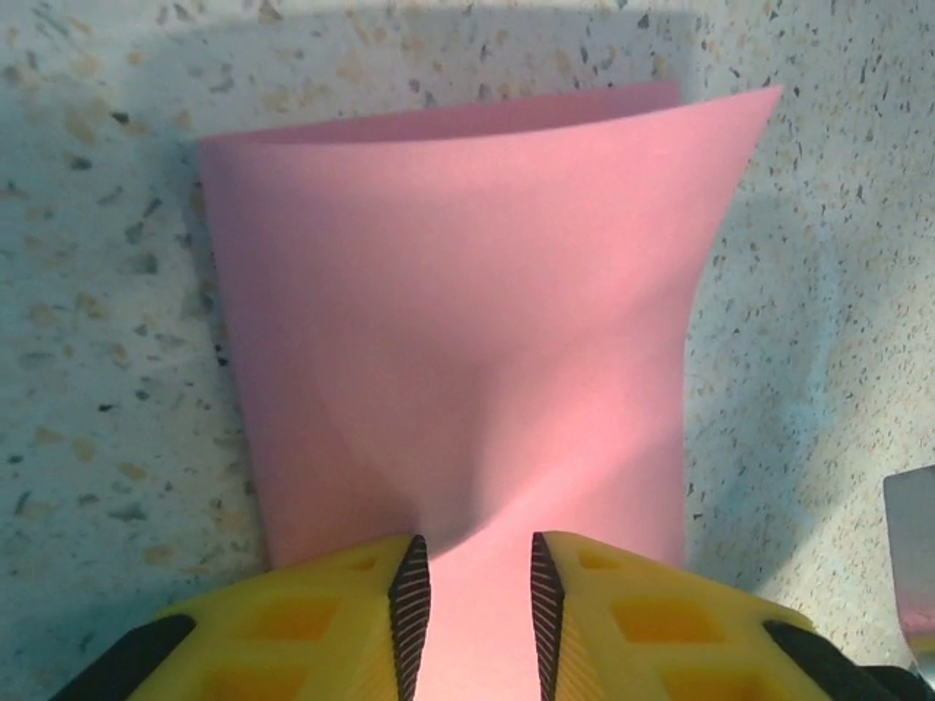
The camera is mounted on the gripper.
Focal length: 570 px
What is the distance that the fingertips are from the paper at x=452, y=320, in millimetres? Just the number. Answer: 40
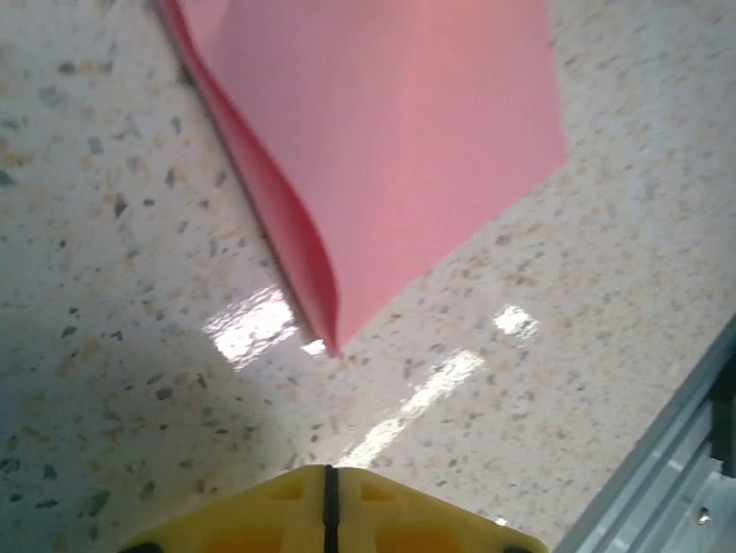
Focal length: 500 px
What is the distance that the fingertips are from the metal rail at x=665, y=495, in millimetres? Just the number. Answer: 231
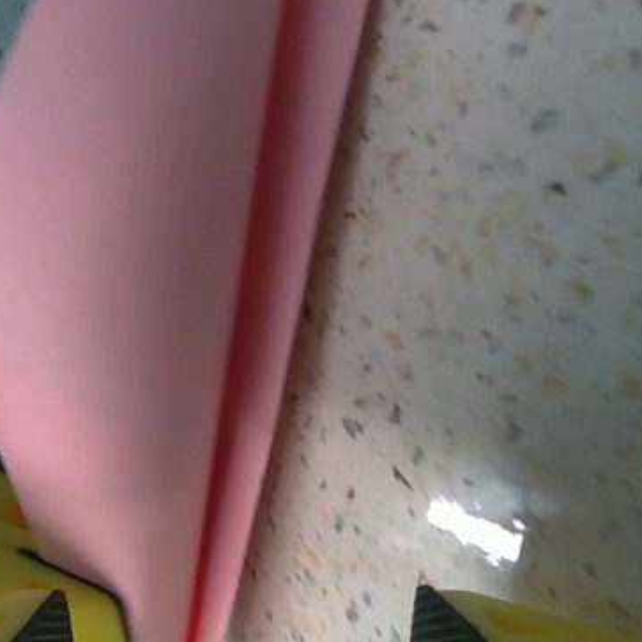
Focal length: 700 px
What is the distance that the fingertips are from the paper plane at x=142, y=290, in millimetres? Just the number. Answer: 49
